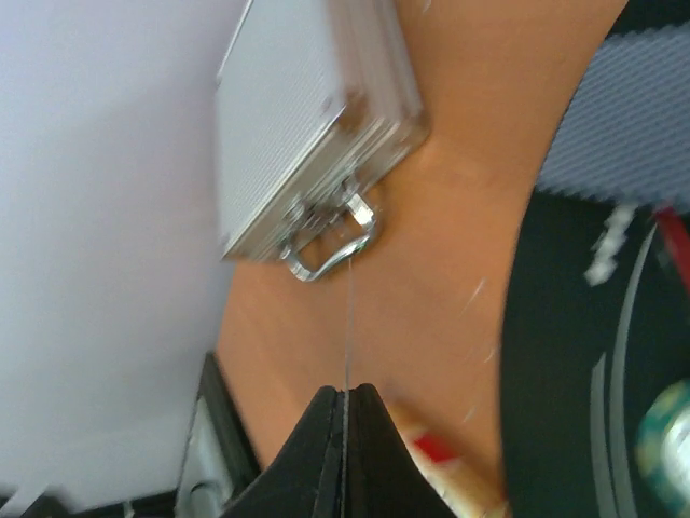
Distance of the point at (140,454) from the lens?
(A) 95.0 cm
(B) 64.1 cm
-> (B) 64.1 cm
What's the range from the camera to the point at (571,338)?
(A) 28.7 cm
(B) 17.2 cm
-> (B) 17.2 cm
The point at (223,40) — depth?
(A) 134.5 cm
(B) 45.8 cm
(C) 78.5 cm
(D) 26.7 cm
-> (B) 45.8 cm
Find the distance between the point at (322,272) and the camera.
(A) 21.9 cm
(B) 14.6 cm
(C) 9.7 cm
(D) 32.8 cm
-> (D) 32.8 cm
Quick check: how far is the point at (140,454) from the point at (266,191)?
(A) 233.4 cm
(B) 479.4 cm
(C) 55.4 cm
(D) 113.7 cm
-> (C) 55.4 cm
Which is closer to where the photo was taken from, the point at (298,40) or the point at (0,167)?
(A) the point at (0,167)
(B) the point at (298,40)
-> (B) the point at (298,40)
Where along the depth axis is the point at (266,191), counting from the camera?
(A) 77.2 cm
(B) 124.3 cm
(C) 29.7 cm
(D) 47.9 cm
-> (C) 29.7 cm
